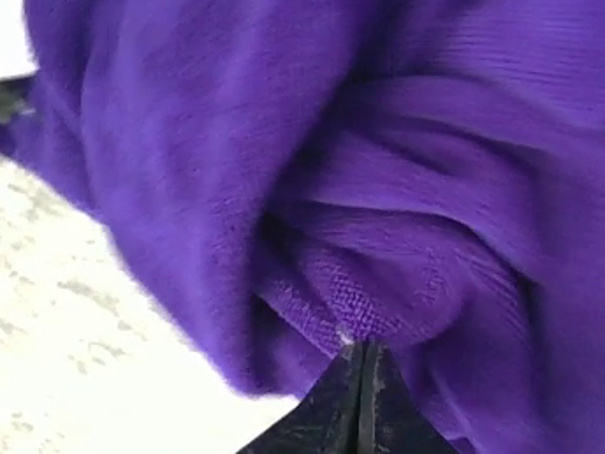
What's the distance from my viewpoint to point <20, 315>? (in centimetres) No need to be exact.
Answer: 29 cm, roughly.
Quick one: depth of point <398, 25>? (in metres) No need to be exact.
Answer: Roughly 0.15 m from the viewpoint.
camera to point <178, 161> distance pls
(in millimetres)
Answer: Estimated at 164 mm.
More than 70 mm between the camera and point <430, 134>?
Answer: yep
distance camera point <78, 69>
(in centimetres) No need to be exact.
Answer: It's 19 cm away.
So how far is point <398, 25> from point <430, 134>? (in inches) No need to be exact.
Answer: Close to 1 in.
